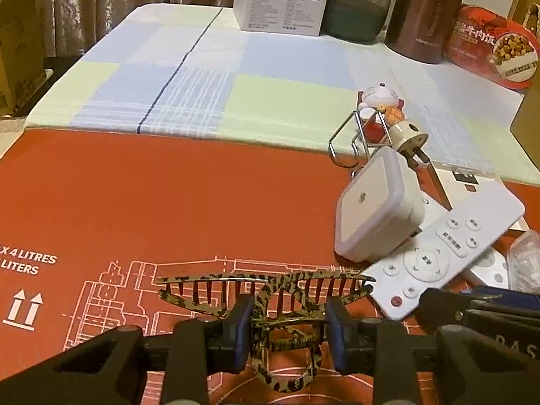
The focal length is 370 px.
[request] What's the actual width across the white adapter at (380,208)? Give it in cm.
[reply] 7.1
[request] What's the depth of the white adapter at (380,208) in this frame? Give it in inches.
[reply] 8.4
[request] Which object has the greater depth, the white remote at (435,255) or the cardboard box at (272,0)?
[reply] cardboard box
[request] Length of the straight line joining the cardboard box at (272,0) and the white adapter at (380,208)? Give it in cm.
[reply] 44.4
